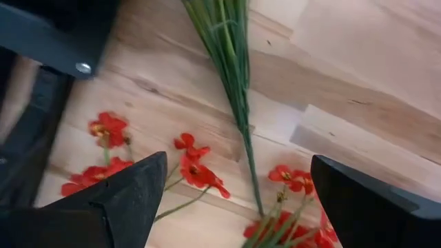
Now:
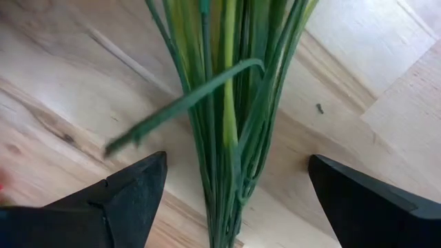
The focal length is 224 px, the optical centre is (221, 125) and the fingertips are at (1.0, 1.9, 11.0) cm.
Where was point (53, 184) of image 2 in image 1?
[151, 120]
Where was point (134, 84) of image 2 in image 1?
[184, 54]
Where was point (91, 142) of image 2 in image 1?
[167, 90]
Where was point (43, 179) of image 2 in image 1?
[145, 118]
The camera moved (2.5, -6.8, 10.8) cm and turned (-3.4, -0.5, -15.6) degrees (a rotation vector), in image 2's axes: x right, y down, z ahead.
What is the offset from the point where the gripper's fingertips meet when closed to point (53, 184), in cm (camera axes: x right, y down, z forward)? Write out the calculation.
Same point in image 1: (151, 120)
Lens distortion: small
Corrected for the turn = (151, 120) rotated by (3.4, 0.5, 15.6) degrees = (158, 88)
Parallax in x = 158 - 53 = 105 px
Pixels from centre = 158 - 221 = -63 px
Depth = (focal length * move right - pixels from centre * move ahead) / parallax = (224 * 2.5 - (-63) * 10.8) / 105 = (560 - (-680.4)) / 105 = 1240.4 / 105 = 11.8 cm
Right of the camera ≈ -9.0 cm
Down from the camera ≈ 3.2 cm
Offset = (right, down, depth) - fingertips = (-9.0, 3.2, 11.8) - (1.0, 1.9, 11.0) = (-10.0, 1.3, 0.8) cm
Between the fingers? no
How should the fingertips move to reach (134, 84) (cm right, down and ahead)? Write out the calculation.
Same point in image 1: (184, 54)
Lens distortion: small
Corrected for the turn = (184, 54) rotated by (3.4, 0.5, 15.6) degrees = (208, 32)
Parallax in x = 208 - 134 = 74 px
Pixels from centre = 208 - 221 = -13 px
Depth = (focal length * move right - pixels from centre * move ahead) / parallax = (224 * 2.5 - (-13) * 10.8) / 74 = (560 - (-140.4)) / 74 = 700.4 / 74 = 9.5 cm
Right of the camera = (x - centre x) * depth / focal length = (134 - 221) * 9.5 / 224 = -3.7 cm
Down from the camera = (y - centre y) * depth / focal length = (84 - 125) * 9.5 / 224 = -1.7 cm
Offset = (right, down, depth) - fingertips = (-3.7, -1.7, 9.5) - (1.0, 1.9, 11.0) = (-4.7, -3.6, -1.5) cm
Between the fingers? no
